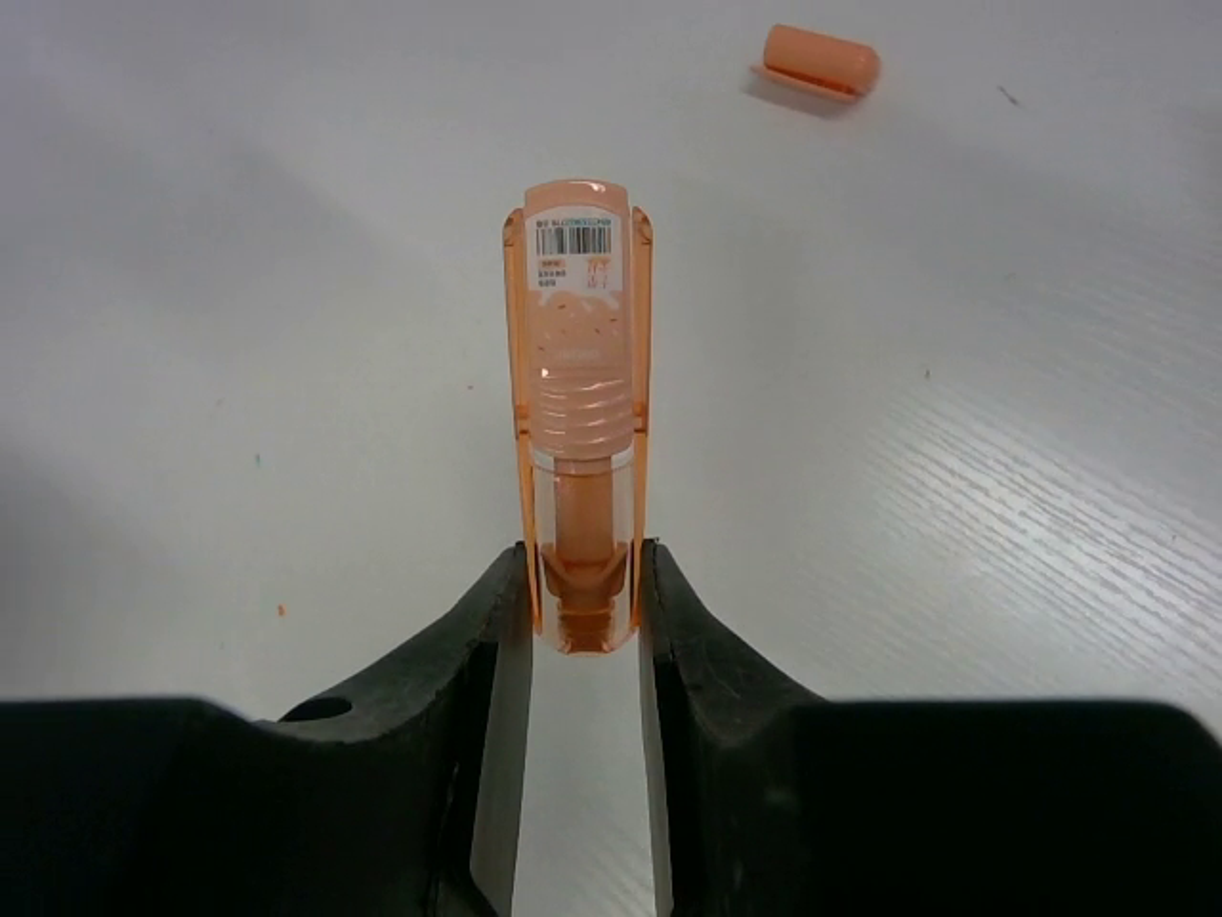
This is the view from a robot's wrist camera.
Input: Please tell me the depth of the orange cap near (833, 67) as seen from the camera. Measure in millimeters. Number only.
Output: 266
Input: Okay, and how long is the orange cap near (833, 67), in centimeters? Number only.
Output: 4.2
